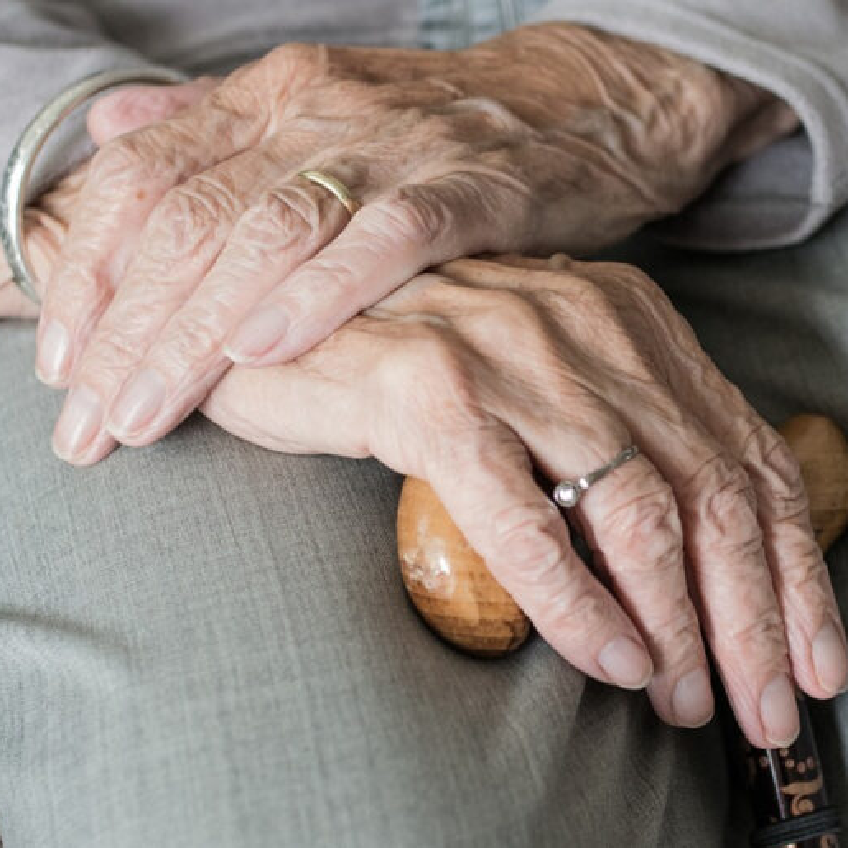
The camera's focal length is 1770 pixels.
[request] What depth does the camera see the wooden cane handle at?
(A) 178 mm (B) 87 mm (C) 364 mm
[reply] C
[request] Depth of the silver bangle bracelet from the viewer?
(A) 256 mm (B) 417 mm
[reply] B
